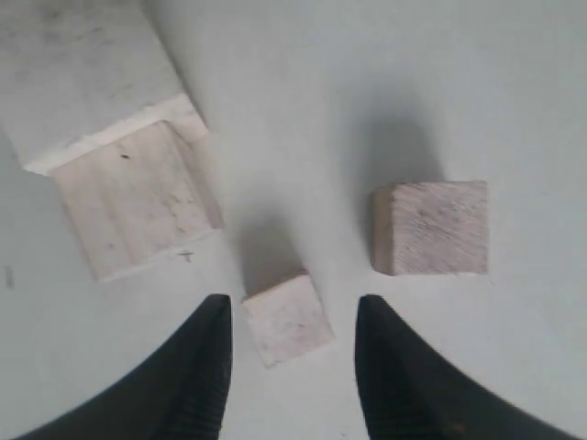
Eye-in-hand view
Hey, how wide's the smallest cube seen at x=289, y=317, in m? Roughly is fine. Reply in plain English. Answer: The smallest cube seen at x=289, y=317 has a width of 0.04 meters.
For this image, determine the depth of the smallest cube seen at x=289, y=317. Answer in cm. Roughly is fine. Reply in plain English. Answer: The distance from the camera to the smallest cube seen at x=289, y=317 is 24 centimeters.
